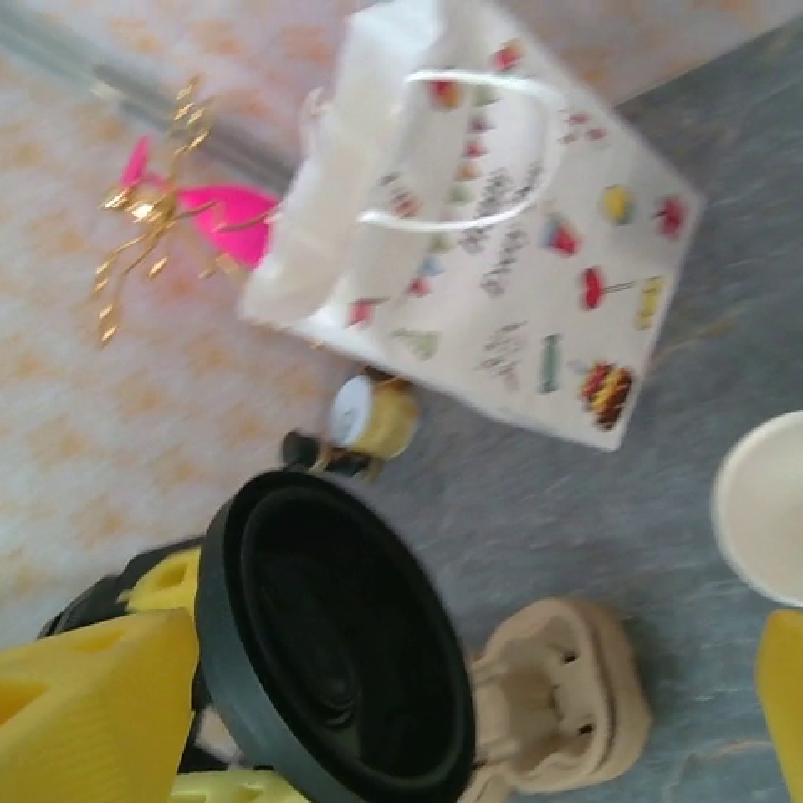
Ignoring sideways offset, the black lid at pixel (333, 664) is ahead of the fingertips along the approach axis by 4.9 cm.
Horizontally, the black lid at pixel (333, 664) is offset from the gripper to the left.
